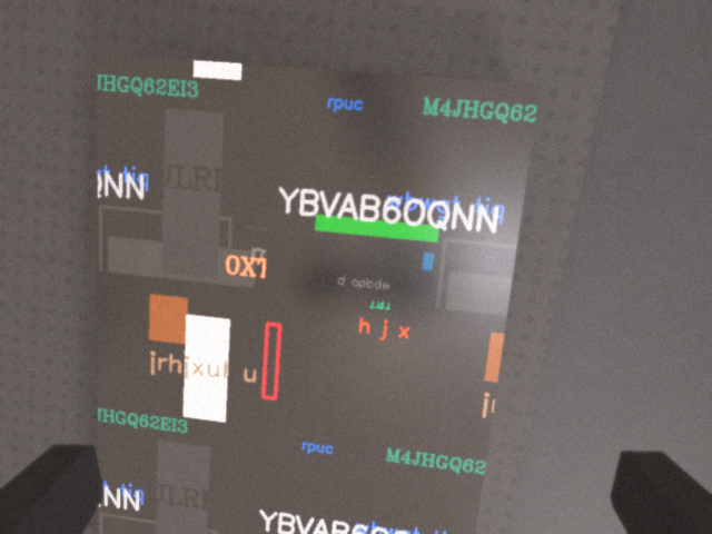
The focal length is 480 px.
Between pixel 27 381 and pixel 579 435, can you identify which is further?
pixel 27 381

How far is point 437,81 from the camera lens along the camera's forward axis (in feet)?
0.549

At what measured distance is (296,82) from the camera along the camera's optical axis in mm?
172

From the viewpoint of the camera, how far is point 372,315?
0.600ft

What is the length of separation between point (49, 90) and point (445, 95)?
0.551ft

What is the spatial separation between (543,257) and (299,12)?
0.454ft

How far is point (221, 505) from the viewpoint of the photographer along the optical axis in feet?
0.664

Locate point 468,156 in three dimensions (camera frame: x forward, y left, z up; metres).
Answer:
(0.170, -0.040, 0.040)

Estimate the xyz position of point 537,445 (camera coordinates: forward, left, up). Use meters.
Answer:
(0.208, -0.080, -0.078)

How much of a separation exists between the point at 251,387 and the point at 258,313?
0.031 m

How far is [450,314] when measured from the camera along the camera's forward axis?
18.0 centimetres

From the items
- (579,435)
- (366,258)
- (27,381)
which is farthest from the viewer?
(27,381)

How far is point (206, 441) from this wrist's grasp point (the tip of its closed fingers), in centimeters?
12.9

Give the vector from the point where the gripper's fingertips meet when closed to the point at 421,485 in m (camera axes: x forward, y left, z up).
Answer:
(0.100, -0.026, -0.049)

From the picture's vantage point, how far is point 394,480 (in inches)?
7.57

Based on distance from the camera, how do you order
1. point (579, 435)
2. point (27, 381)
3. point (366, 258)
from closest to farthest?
point (366, 258), point (579, 435), point (27, 381)

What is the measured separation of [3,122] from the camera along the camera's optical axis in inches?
8.22

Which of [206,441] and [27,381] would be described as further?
[27,381]

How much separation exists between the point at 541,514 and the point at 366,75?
0.200 m

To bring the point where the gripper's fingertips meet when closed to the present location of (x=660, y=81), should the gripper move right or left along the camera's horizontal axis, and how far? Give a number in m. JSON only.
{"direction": "right", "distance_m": 0.116}

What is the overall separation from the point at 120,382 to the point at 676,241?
9.18 inches

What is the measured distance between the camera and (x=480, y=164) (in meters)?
0.170

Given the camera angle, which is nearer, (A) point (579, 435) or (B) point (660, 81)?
(B) point (660, 81)

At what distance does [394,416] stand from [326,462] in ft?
0.114

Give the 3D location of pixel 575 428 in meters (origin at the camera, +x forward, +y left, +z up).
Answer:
(0.205, -0.095, -0.070)

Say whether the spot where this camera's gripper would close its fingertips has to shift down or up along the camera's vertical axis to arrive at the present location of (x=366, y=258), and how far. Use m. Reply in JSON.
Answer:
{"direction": "up", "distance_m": 0.042}

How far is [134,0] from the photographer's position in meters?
0.195
